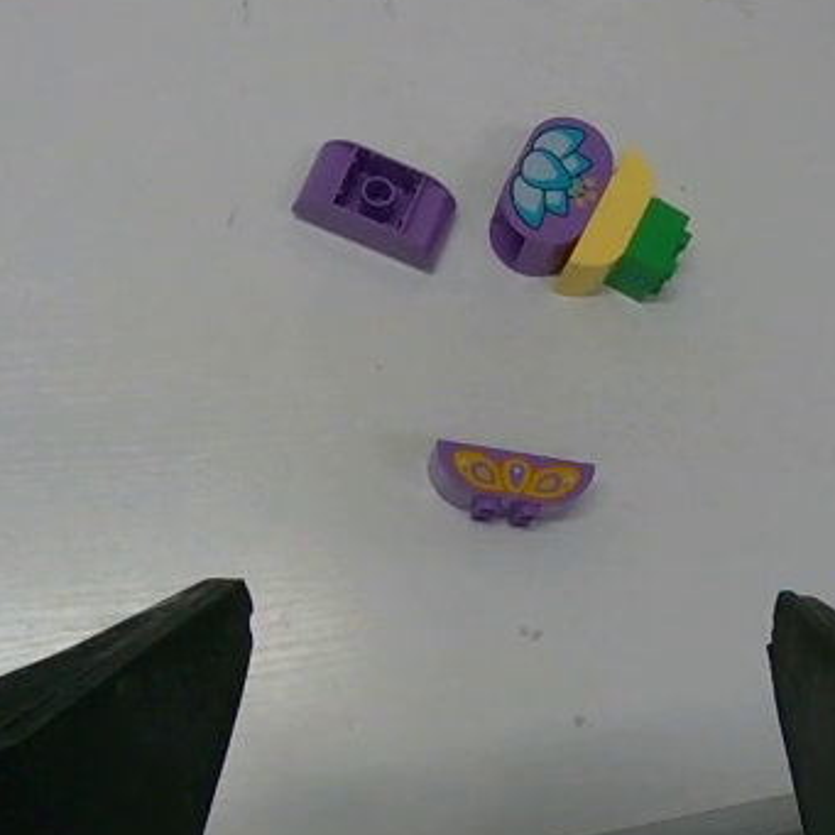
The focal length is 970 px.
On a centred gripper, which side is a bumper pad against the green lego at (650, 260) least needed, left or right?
left
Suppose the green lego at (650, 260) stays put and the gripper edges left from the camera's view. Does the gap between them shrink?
no
